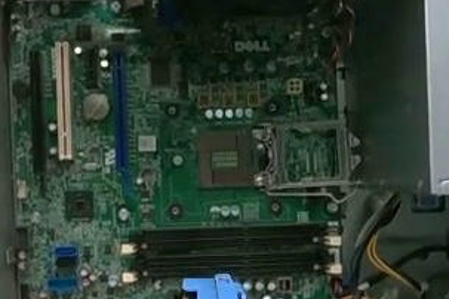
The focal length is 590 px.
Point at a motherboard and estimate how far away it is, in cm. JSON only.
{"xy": [183, 151], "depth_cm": 44.1}
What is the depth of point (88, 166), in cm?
43.8
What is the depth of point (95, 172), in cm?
44.0
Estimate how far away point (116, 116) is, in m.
0.43
